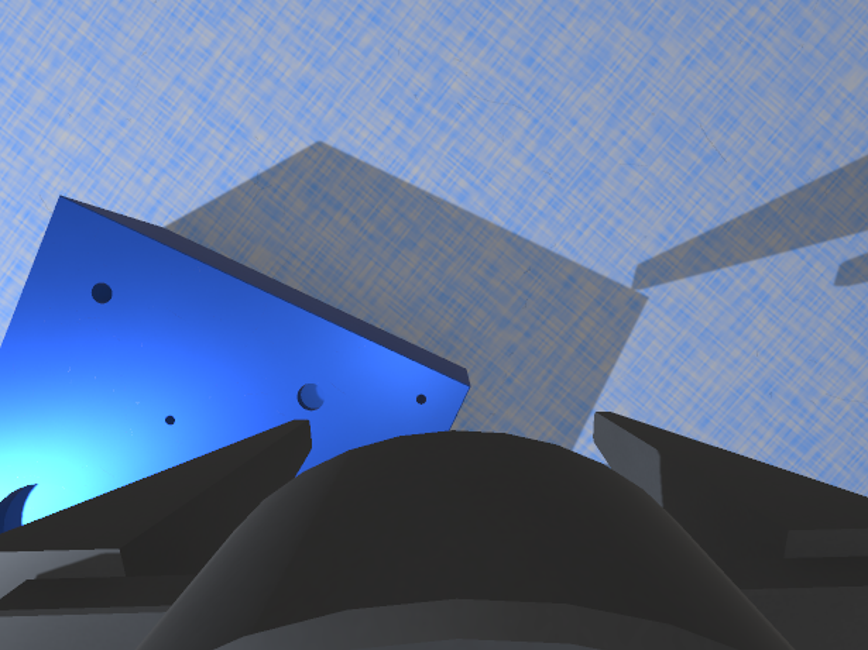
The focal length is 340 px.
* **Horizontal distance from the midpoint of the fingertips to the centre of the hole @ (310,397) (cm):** 6
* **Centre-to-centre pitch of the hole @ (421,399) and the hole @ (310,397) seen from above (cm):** 5
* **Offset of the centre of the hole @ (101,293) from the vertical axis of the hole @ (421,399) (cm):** 14
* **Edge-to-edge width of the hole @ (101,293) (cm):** 1
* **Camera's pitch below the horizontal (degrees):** 87
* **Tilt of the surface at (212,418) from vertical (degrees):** 90
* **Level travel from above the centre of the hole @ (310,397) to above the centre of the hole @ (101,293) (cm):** 10
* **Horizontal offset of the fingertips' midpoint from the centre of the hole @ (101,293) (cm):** 16
